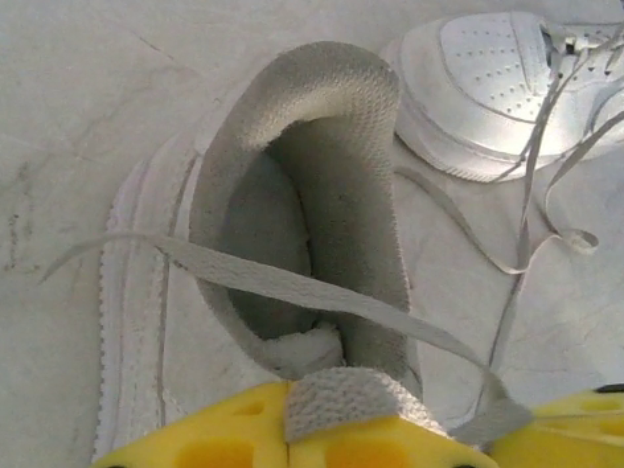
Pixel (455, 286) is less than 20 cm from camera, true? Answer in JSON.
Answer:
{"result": false}
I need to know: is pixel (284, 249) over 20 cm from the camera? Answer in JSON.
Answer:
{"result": false}
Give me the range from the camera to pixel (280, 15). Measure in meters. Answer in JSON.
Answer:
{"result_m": 0.292}
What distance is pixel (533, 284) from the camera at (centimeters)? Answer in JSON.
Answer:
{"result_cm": 36.1}
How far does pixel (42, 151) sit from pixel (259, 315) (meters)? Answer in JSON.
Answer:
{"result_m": 0.115}
